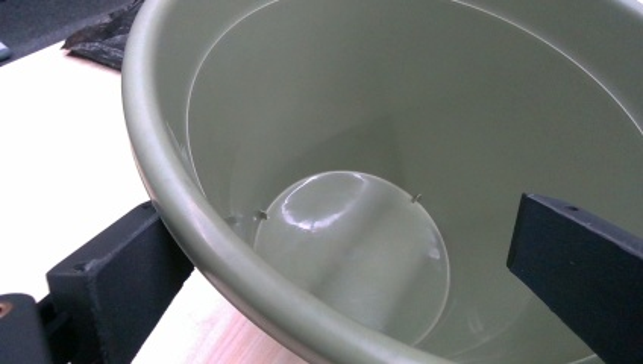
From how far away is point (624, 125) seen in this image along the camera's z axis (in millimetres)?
147

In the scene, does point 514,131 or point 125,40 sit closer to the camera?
point 514,131

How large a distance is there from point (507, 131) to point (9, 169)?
39.0cm

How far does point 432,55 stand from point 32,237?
0.318 metres

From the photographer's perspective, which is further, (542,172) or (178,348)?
(178,348)

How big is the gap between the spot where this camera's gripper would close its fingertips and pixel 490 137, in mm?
119

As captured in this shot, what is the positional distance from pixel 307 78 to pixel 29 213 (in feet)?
0.850

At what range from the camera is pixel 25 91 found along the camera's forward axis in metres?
0.336

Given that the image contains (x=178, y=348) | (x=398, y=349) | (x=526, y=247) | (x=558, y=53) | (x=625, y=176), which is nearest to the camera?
(x=398, y=349)

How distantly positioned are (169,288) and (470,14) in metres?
0.187

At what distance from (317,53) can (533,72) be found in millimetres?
114

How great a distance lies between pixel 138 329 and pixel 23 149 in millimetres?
336

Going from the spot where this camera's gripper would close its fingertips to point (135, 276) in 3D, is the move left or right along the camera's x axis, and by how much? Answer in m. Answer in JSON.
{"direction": "left", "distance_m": 0.046}

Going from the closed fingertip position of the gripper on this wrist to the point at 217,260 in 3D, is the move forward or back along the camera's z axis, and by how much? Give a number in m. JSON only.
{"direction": "back", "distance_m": 0.052}

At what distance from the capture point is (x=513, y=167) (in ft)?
0.596

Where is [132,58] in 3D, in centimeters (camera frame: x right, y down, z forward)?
(-4.9, -3.2, 8.6)

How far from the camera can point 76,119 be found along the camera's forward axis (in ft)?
1.063

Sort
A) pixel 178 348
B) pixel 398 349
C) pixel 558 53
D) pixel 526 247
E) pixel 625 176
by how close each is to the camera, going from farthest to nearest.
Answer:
pixel 178 348
pixel 558 53
pixel 625 176
pixel 526 247
pixel 398 349

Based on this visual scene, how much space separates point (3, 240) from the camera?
0.826ft

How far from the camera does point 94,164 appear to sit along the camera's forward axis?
0.297 m

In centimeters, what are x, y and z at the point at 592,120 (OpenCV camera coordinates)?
(13.2, -3.0, 15.9)

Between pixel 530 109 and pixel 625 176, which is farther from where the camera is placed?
pixel 530 109

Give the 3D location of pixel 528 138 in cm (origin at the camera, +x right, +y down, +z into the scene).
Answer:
(11.2, -2.4, 17.7)

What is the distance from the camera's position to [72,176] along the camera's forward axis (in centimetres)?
28.8

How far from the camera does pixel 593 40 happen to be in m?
0.152

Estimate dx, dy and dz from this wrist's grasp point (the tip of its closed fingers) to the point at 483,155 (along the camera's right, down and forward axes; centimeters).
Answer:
(8.4, -2.3, 7.7)

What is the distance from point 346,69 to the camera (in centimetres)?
18.4
